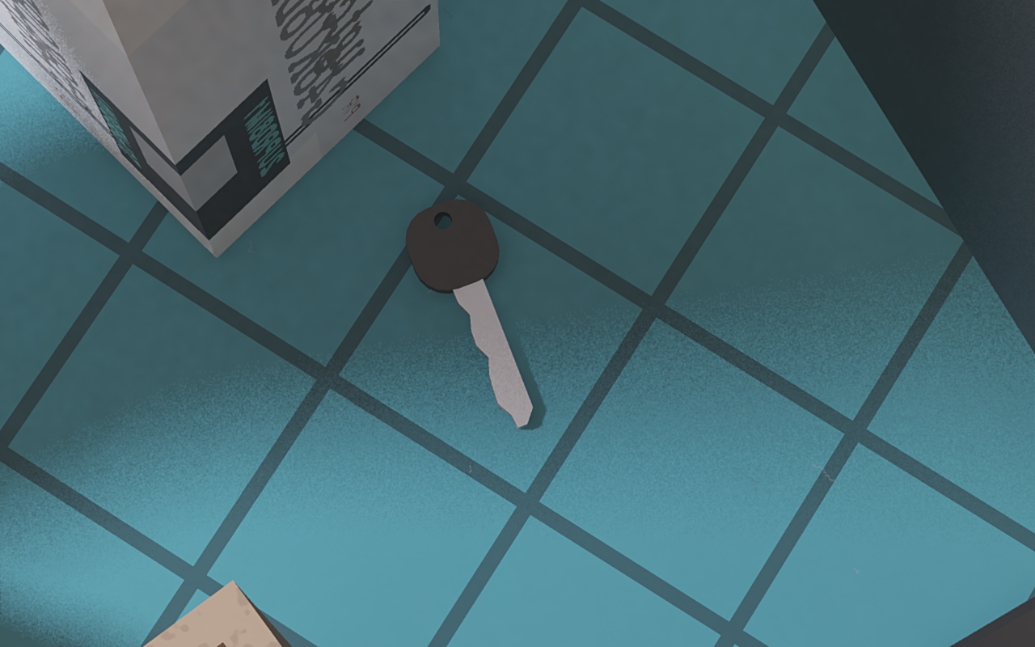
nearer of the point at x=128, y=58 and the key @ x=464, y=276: the point at x=128, y=58
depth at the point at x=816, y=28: 58.8 centimeters
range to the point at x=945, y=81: 44.7 centimeters
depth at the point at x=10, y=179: 57.9 centimeters
